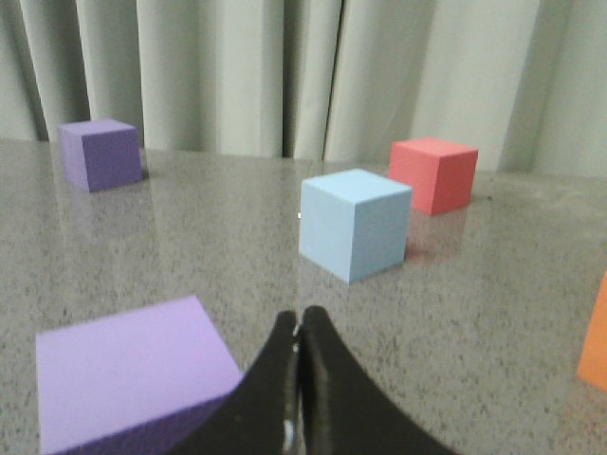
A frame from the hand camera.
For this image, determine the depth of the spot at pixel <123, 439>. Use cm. About 13.8 cm
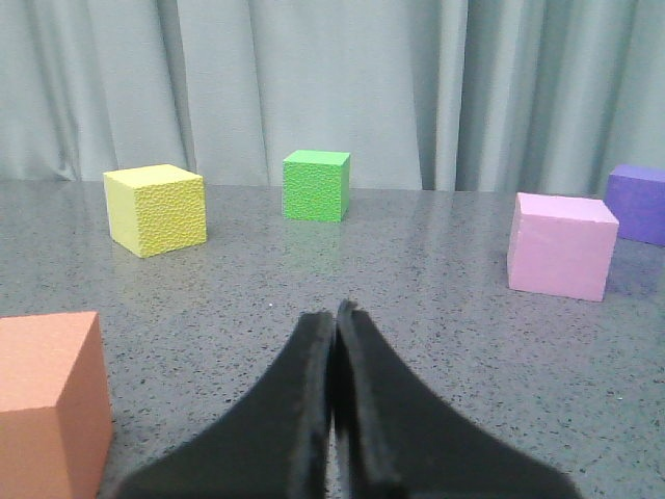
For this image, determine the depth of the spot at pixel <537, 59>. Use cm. About 61.9 cm
